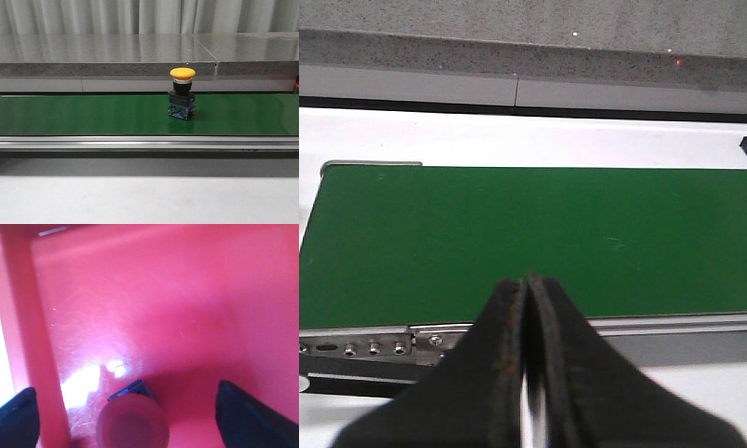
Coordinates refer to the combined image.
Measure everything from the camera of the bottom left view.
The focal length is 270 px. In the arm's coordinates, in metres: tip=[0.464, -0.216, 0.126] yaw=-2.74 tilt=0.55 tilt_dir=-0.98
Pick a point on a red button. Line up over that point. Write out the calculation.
Red button: at (133, 431)
Where the gripper would land: (134, 401)
Offset right in the image ~ -0.001 m
Offset up in the image ~ -0.015 m
Image right, in the arm's axes = (cos(yaw), sin(yaw)) = (cos(-2.74), sin(-2.74)) = (-0.920, -0.391)
Image up, in the arm's axes = (-sin(yaw), cos(yaw)) = (0.391, -0.920)
Move = offset right * image right + offset up * image up = -0.001 * (-0.920, -0.391) + (-0.015) * (0.391, -0.920) = (-0.005, 0.014) m
Goal = tip + move = (0.464, -0.216) + (-0.005, 0.014) = (0.459, -0.202) m
Distance to move = sqrt((-0.005)**2 + 0.014**2) = 0.015 m
Lined up before the move (within 0.02 m)? 0.015 < 0.02, so yes
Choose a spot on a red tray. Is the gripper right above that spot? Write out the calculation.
Red tray: at (170, 306)
Where the gripper would land: (134, 401)
Offset right in the image ~ 0.025 m
Offset up in the image ~ 0.069 m
Image right, in the arm's axes = (cos(yaw), sin(yaw)) = (cos(-2.74), sin(-2.74)) = (-0.920, -0.391)
Image up, in the arm's axes = (-sin(yaw), cos(yaw)) = (0.391, -0.920)
Move = offset right * image right + offset up * image up = 0.025 * (-0.920, -0.391) + 0.069 * (0.391, -0.920) = (0.004, -0.073) m
Goal = tip + move = (0.464, -0.216) + (0.004, -0.073) = (0.468, -0.289) m
Distance to move = sqrt(0.004**2 + (-0.073)**2) = 0.073 m
Lined up (within 0.02 m)? 0.073 >= 0.02, so no
